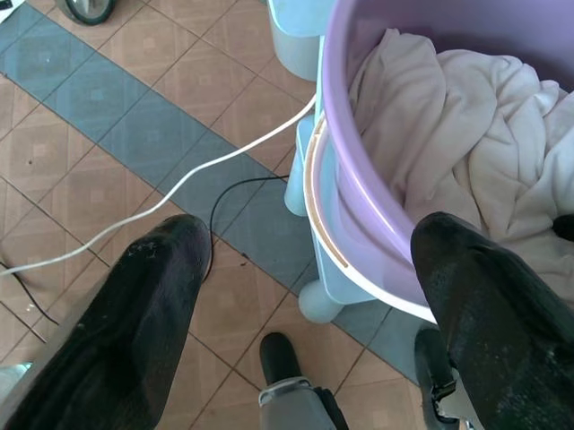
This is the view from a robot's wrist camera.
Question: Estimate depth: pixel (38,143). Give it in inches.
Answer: Around 33.6 in.

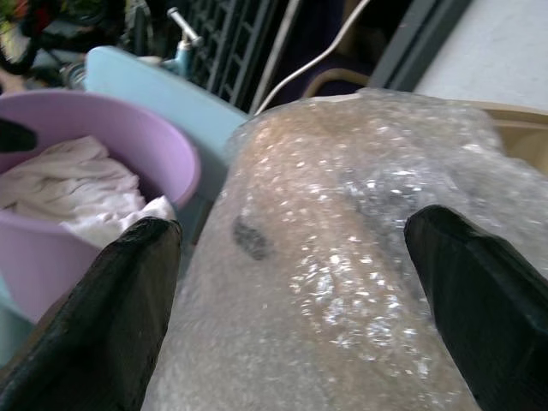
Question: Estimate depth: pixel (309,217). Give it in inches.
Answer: Around 6.3 in.

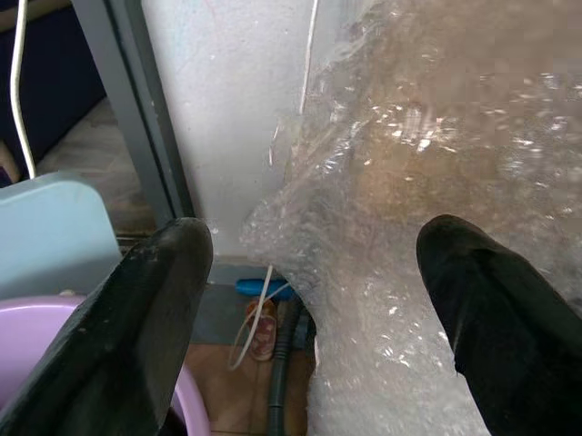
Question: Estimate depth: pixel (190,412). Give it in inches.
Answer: Around 9.9 in.

